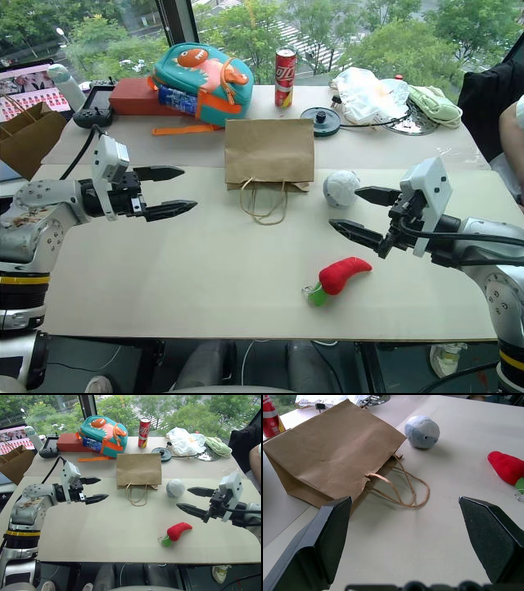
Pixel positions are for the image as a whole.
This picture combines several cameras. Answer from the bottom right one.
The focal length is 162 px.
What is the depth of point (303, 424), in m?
0.263
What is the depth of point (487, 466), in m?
0.347
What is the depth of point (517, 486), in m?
0.285
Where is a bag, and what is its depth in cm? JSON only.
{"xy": [332, 452], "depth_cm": 26.6}
